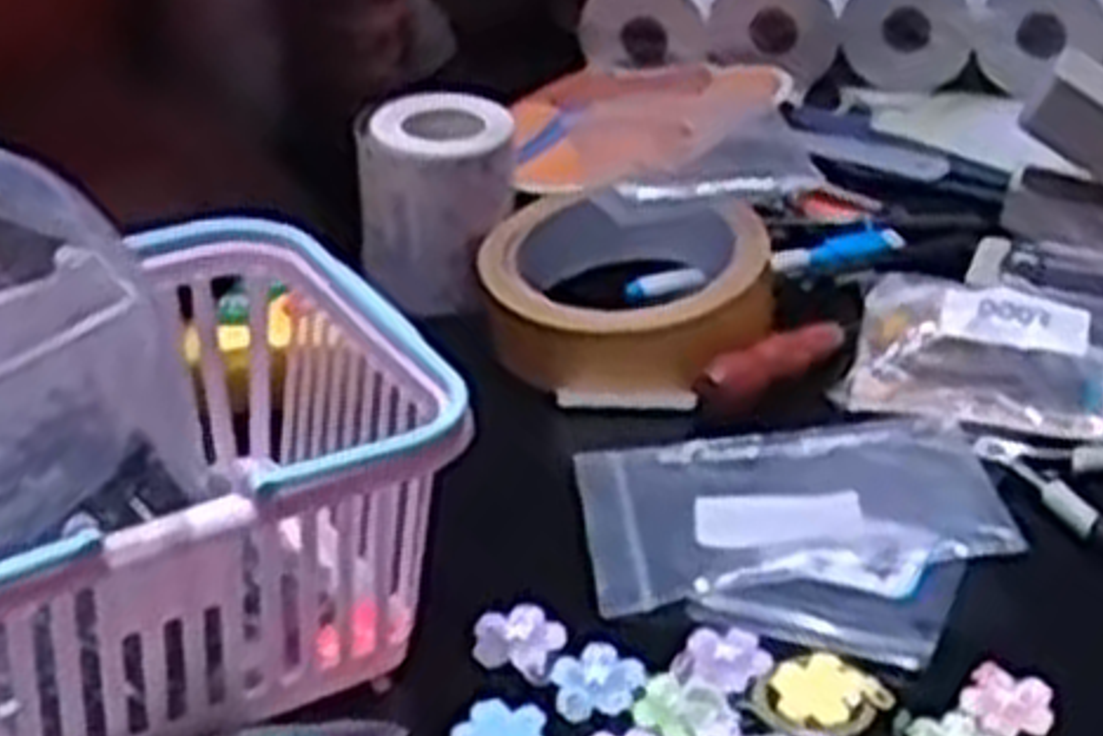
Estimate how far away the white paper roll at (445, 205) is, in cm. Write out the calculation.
Edge pixels: (435, 90), (435, 316)
True span ≈ 7.7 cm
Span in pixels = 316 - 90 = 226 px
Focal length ≈ 1900 px
Depth = focal length * true span / span in pixels = 1900 * 7.7 / 226 = 64.7 cm
